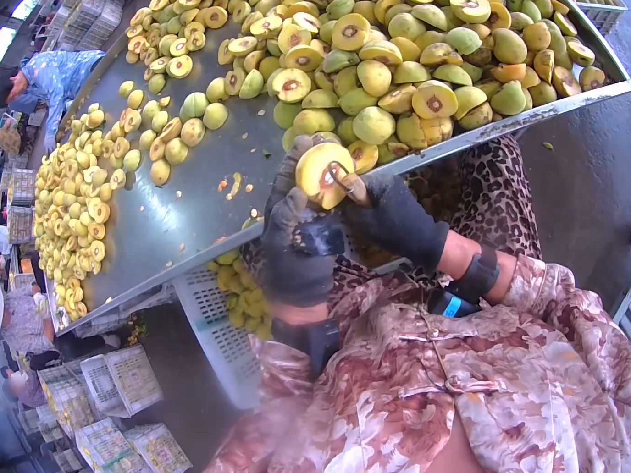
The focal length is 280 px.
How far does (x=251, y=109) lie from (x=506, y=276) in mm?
534

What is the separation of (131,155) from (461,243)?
31.06 inches

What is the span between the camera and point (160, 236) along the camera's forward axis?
61.7cm

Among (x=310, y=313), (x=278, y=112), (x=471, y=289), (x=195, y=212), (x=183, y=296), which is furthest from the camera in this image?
(x=183, y=296)

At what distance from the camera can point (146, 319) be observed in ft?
3.602

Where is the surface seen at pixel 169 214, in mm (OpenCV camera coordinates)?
(-345, -54, 604)

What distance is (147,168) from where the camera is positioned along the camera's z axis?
63.9 cm

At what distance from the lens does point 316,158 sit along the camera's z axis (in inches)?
10.77

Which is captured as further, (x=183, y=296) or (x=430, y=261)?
(x=183, y=296)

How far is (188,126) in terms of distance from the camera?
0.543m

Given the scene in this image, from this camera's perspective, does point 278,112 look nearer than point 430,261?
No

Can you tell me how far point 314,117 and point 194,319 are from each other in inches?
25.48

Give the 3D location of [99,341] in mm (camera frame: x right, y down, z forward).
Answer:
(-1255, 595, 1188)

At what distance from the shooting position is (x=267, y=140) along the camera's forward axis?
51.1 centimetres

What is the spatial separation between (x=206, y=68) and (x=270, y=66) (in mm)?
238

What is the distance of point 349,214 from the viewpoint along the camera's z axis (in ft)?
1.034

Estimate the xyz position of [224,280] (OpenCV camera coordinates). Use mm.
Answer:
(-302, 146, 893)

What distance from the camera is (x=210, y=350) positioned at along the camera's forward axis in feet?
2.434

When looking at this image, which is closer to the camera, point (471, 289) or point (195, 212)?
point (471, 289)

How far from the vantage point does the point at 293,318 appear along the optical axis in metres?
0.318

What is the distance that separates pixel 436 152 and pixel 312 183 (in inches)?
8.16

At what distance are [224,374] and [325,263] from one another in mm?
640

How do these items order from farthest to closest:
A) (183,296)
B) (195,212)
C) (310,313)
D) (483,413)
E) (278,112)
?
(183,296)
(195,212)
(278,112)
(310,313)
(483,413)
